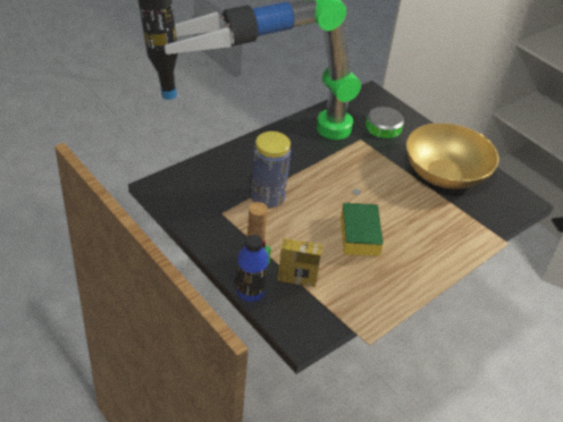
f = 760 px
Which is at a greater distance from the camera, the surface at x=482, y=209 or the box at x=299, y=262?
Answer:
surface at x=482, y=209
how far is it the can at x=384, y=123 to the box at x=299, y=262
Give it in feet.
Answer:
1.7
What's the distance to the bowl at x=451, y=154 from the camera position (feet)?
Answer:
5.7
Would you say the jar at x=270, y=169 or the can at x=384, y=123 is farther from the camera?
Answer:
can
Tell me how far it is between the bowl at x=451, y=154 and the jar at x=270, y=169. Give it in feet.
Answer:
1.6
